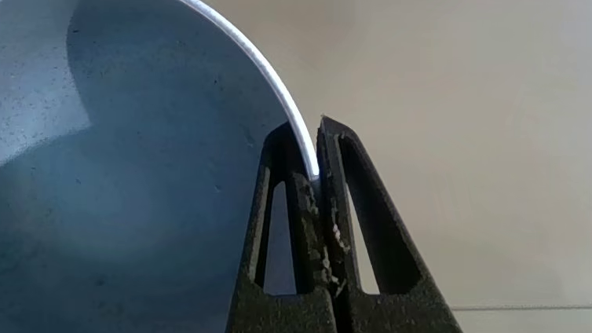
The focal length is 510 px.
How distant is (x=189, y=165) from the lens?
0.165 metres

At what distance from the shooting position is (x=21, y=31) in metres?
0.140

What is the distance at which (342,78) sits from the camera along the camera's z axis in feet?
0.842

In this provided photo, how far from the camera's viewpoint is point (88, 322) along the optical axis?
166mm

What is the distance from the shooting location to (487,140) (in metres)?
0.258

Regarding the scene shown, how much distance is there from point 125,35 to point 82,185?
0.055 metres

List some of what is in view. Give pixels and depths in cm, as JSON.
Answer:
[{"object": "pale blue bowl", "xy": [48, 210], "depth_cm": 16.9}]

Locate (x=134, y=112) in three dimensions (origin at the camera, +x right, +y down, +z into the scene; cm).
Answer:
(-5.2, -1.8, 16.2)

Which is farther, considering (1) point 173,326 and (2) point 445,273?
(2) point 445,273

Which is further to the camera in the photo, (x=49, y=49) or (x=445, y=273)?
(x=445, y=273)

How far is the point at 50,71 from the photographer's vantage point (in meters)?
0.154

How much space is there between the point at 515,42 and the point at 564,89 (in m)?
0.033

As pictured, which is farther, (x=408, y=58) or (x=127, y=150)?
(x=408, y=58)

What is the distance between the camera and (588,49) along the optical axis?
0.722ft

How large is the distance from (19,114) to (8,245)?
43mm

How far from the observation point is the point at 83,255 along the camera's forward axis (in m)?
0.172

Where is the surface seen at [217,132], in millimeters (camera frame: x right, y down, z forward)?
(-25, -11, 159)

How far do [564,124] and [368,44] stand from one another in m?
0.099
